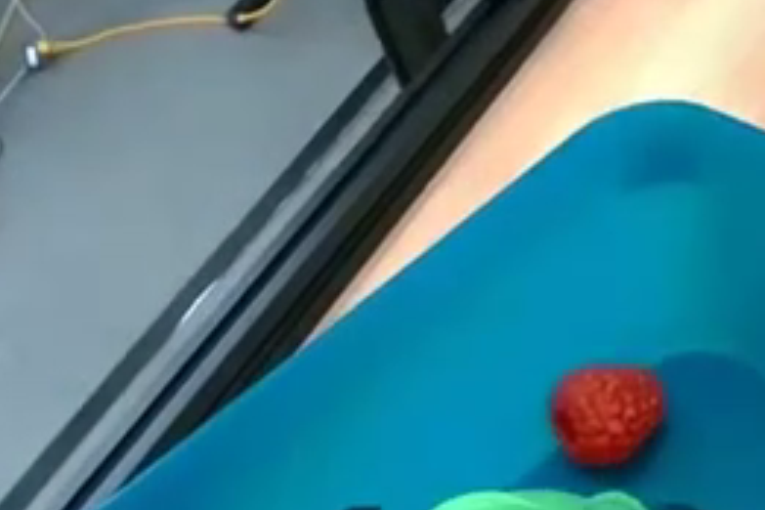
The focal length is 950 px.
i need the depth for the small red ball near <608, 400>
Report lengths in inches.

8.3 inches.

Can you estimate how wide the small red ball near <608, 400> actually is, in inches?

1.0 inches.

